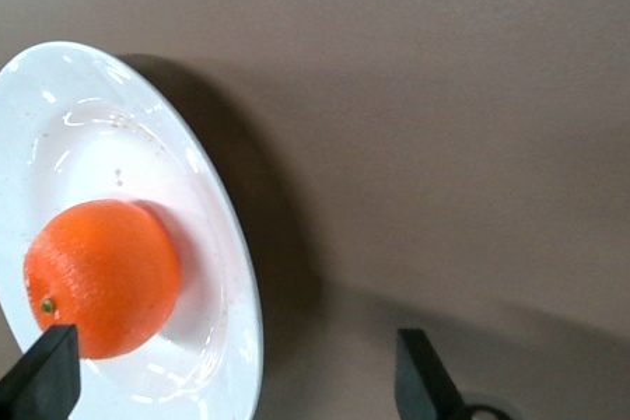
Looking at a transparency of this image from its reverse side, is the orange near [101, 270] to the right or left?
Right.
If the robot was trying to centre the plate near [73, 130], did its aim overshoot to the left?
No.
